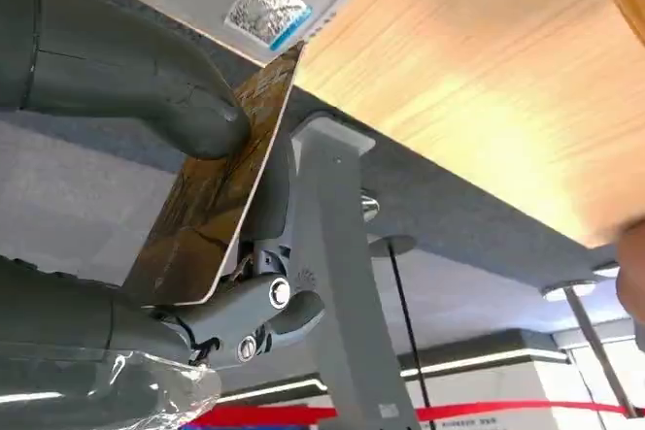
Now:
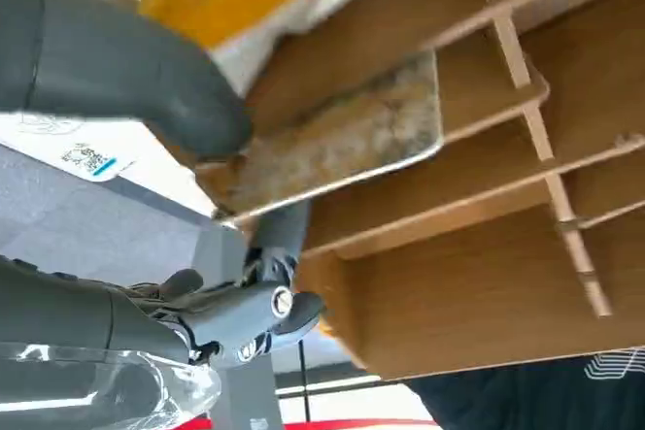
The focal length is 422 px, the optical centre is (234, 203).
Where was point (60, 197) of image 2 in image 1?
[148, 194]
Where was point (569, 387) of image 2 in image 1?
out of view
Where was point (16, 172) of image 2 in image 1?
[105, 173]
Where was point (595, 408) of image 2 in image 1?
out of view
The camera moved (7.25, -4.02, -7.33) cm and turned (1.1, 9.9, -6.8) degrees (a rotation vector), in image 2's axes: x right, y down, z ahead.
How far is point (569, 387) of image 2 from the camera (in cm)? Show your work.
In image 1: out of view, so can't triangulate
Depth by eye: about 59.1 cm
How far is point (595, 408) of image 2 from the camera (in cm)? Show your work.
In image 1: out of view, so can't triangulate
Depth by eye: about 58.3 cm
